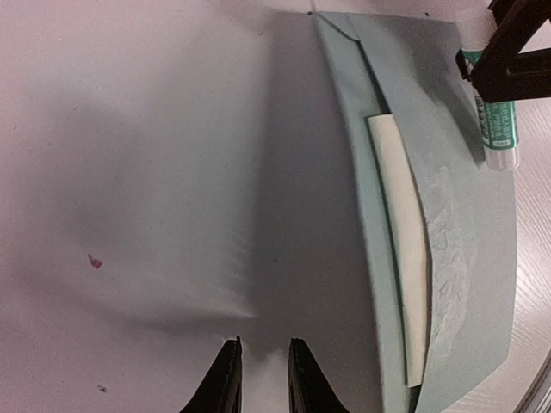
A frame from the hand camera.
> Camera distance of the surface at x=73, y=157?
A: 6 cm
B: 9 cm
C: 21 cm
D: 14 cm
B
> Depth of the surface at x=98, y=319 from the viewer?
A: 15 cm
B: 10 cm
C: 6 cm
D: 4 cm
B
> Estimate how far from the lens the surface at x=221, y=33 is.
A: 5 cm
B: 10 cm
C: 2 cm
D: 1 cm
B
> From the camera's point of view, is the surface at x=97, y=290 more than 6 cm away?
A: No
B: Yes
B
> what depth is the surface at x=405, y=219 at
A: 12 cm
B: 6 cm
A
